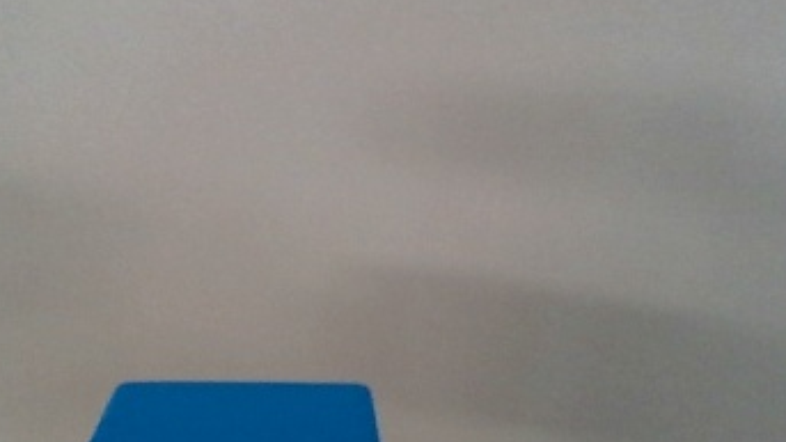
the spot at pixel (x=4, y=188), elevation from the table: 0 centimetres
